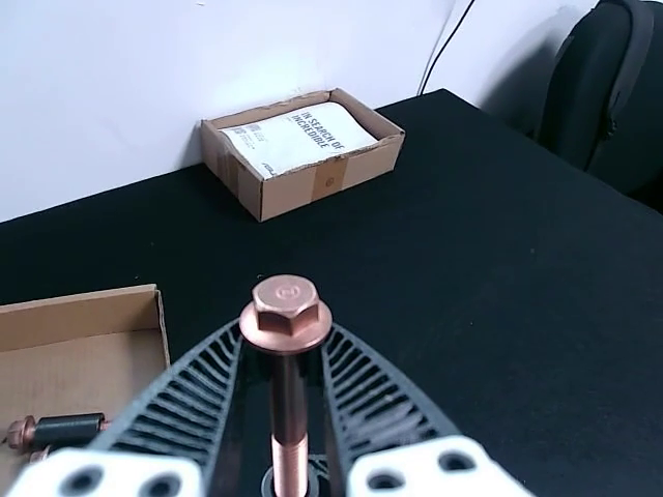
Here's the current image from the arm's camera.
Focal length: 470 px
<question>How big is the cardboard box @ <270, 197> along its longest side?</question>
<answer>22.3 centimeters</answer>
